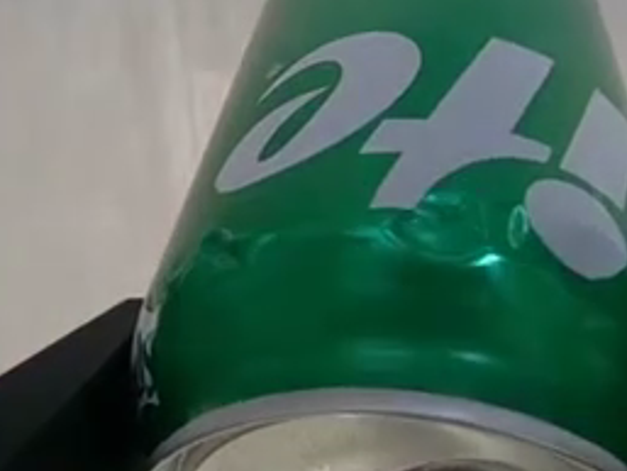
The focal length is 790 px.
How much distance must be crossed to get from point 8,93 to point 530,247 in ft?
0.520

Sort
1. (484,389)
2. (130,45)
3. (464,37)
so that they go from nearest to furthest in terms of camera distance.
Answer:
1. (484,389)
2. (464,37)
3. (130,45)

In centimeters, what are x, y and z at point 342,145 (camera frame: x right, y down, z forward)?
(0.3, -0.9, 8.0)

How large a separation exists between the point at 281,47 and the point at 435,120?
30 millimetres

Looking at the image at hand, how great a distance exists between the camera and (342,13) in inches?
3.97

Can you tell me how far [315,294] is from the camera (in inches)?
2.77

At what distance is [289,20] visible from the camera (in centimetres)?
10.9

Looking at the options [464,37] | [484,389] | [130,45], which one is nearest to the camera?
[484,389]

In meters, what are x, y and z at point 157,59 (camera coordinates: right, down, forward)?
(-0.037, -0.042, 0.186)

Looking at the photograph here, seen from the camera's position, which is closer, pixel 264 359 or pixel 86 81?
pixel 264 359

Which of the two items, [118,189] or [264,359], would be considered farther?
[118,189]

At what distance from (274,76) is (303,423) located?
0.045 m

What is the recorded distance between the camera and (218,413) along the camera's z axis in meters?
0.072

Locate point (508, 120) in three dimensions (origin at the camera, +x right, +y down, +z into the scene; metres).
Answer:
(0.020, -0.012, 0.083)

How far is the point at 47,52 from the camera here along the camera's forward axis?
0.609 feet

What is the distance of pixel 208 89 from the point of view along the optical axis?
19.0cm

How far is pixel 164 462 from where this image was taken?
7.6 centimetres

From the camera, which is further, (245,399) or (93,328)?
(93,328)

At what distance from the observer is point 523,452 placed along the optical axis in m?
0.070

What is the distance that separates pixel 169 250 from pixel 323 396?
0.028m

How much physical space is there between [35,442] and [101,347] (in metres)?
0.020

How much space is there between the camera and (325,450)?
0.246 feet
